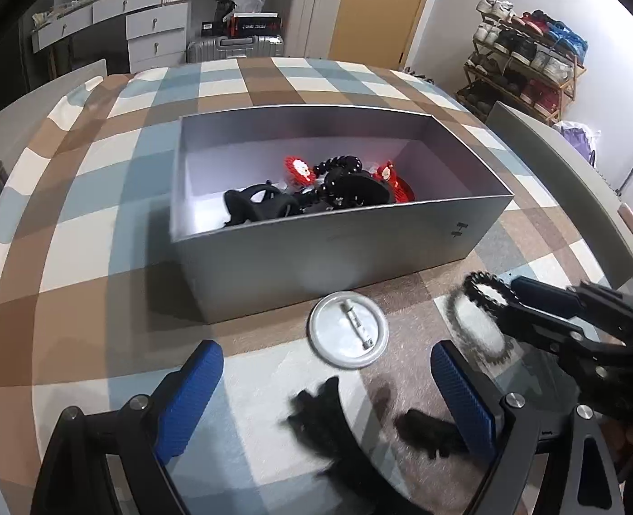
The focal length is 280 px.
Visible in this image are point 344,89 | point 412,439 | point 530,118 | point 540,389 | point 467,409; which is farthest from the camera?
point 530,118

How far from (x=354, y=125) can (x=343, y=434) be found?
18.2 cm

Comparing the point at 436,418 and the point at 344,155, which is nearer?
the point at 436,418

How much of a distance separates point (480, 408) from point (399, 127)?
0.189m

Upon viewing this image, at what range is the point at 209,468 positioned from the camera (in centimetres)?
9.0

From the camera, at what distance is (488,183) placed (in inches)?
6.00

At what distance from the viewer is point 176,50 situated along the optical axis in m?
1.054

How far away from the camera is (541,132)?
1.237 ft

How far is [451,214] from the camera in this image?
0.413ft

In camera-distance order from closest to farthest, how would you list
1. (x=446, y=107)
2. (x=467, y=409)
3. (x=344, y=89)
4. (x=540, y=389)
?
(x=467, y=409) < (x=540, y=389) < (x=344, y=89) < (x=446, y=107)

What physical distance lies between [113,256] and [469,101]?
1.827 metres

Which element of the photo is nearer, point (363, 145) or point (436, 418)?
point (436, 418)

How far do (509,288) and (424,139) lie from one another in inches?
5.16

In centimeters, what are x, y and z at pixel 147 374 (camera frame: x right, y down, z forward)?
(-8.3, 5.5, 10.9)

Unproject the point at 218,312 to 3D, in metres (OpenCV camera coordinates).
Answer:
(-0.046, 0.026, 0.125)

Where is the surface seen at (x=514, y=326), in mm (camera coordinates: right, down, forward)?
(108, 37, 121)

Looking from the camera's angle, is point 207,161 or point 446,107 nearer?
point 207,161

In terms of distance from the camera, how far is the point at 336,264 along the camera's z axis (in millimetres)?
126

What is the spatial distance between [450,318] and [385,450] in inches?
3.47

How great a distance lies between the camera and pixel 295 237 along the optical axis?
10.1cm

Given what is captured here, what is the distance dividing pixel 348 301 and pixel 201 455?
10.7 centimetres

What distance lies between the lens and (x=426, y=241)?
13.9 cm

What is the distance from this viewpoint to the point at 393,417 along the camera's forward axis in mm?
116
